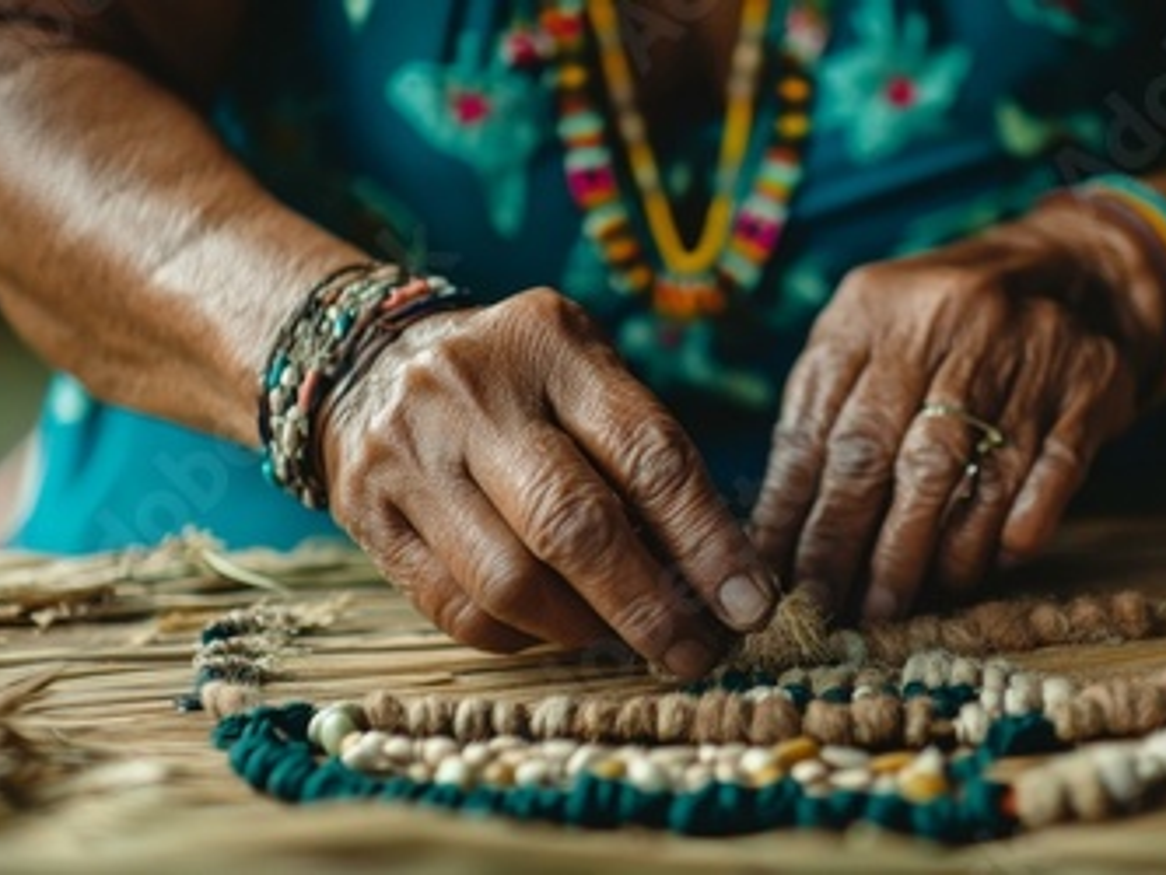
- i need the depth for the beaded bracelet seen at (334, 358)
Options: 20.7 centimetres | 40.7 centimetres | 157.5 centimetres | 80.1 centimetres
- 80.1 centimetres
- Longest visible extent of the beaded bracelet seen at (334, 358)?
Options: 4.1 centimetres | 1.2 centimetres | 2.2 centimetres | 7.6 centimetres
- 7.6 centimetres
